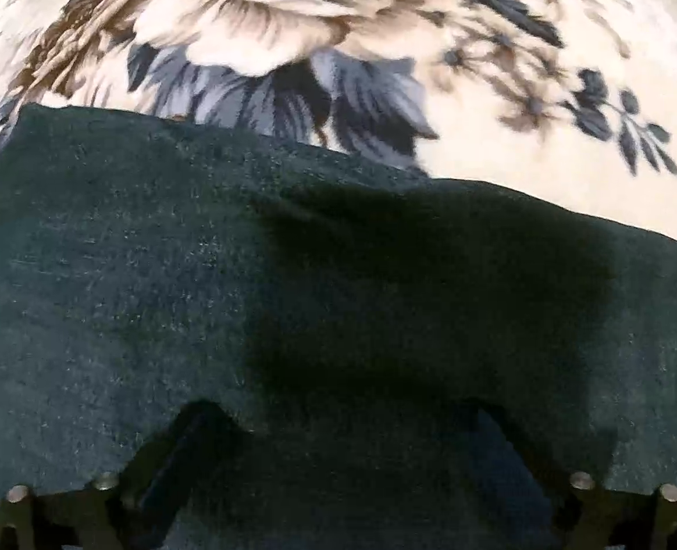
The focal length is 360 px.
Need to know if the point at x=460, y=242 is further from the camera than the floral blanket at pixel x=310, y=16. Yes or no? no
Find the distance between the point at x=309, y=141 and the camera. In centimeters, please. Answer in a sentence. From where the picture was taken, the point at x=309, y=141 is about 12.7 cm away.
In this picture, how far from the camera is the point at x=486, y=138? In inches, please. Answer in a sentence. The point at x=486, y=138 is at a depth of 4.8 in.
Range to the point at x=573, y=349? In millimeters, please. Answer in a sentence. The camera sees the point at x=573, y=349 at a depth of 101 mm.
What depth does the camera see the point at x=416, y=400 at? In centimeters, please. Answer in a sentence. Looking through the camera, the point at x=416, y=400 is about 10.0 cm away.
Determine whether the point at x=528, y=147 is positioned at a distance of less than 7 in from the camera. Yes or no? yes
